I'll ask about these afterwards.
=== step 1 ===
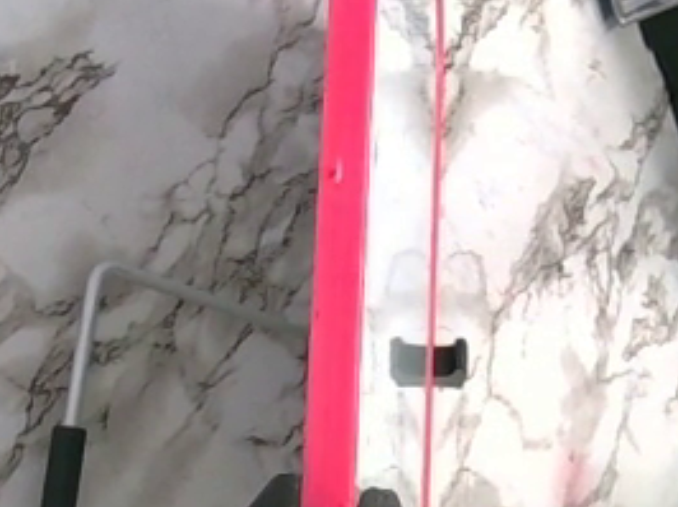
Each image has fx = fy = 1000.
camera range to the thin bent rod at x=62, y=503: 29.2 cm
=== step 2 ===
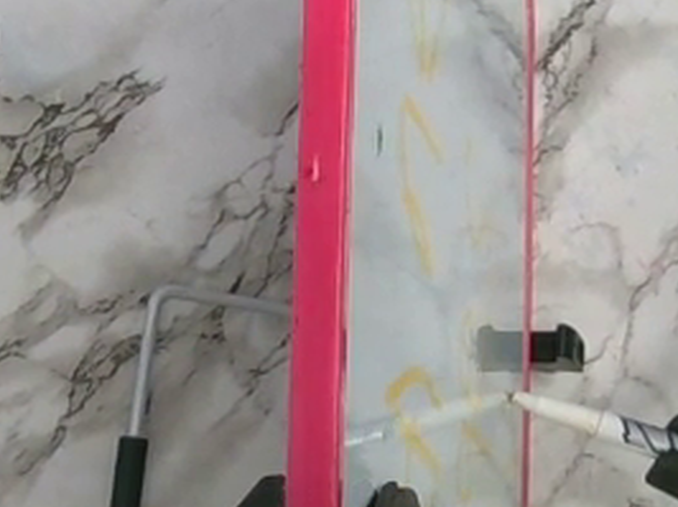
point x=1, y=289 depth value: 33.6 cm
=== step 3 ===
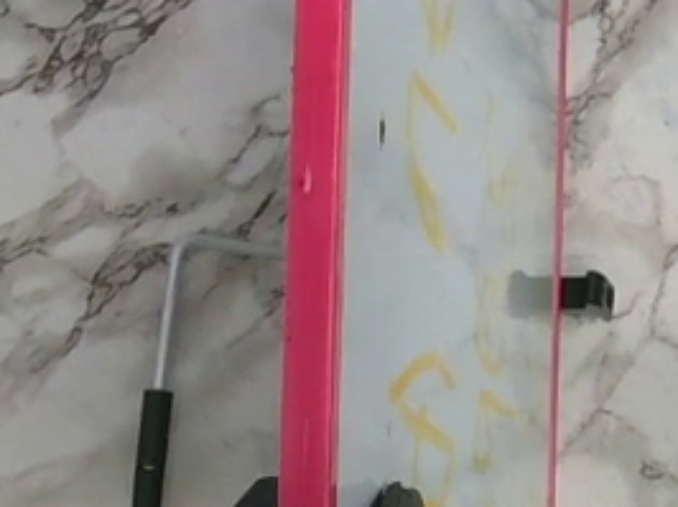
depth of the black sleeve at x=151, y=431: 33.8 cm
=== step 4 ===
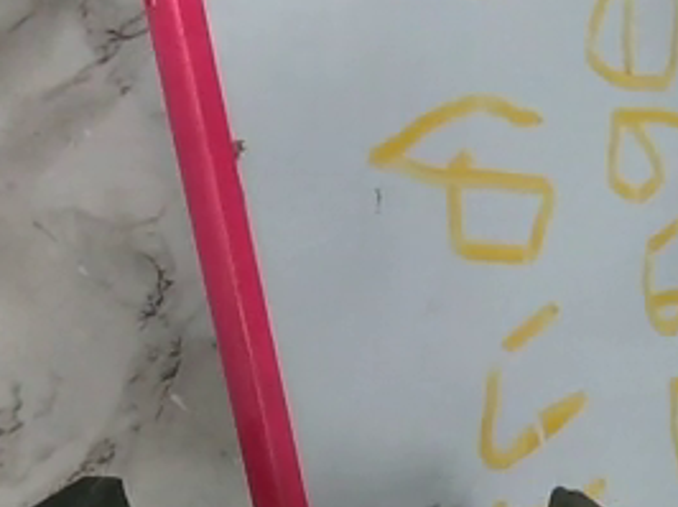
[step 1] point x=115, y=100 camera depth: 33.6 cm
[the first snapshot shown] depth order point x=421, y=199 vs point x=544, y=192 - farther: Point x=544, y=192
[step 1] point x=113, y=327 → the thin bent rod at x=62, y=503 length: 5.8 cm
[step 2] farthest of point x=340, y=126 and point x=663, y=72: Point x=663, y=72
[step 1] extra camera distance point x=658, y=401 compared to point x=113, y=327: 25.9 cm
